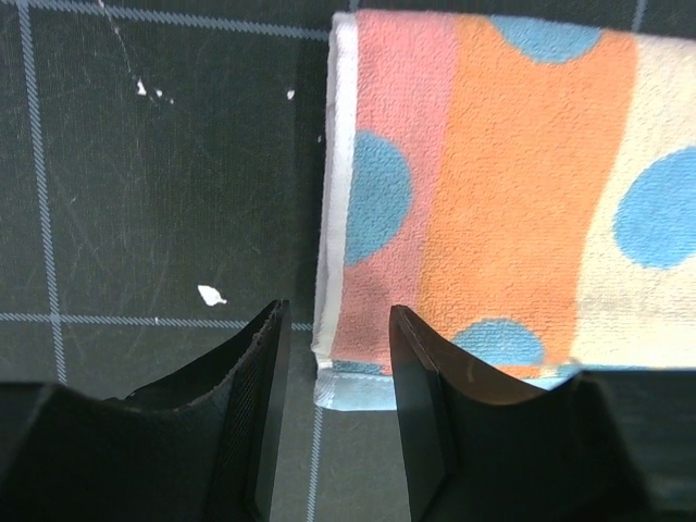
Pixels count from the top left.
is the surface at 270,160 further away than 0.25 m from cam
nope
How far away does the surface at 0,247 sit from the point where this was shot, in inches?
6.0
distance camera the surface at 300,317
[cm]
17.3
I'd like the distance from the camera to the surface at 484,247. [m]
0.151
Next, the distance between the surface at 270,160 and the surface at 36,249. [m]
0.091
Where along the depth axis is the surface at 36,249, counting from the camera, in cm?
15.4
